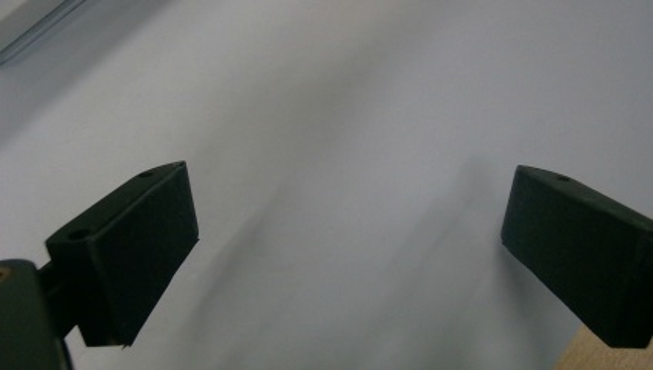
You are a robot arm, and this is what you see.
**Question:** Is the point at <116, 165> more remote from the camera than the point at <94, 310>?
**Answer:** Yes.

**Question:** What's nearer the camera in this picture, the point at <555, 301> or the point at <387, 59>?
**Answer:** The point at <555, 301>.

**Question:** what depth is the point at <333, 210> at
**Answer:** Around 11.9 cm.

**Question:** What's the straight distance from the point at <387, 59> over to the point at <116, 165>?
**Answer:** Around 11.9 cm.

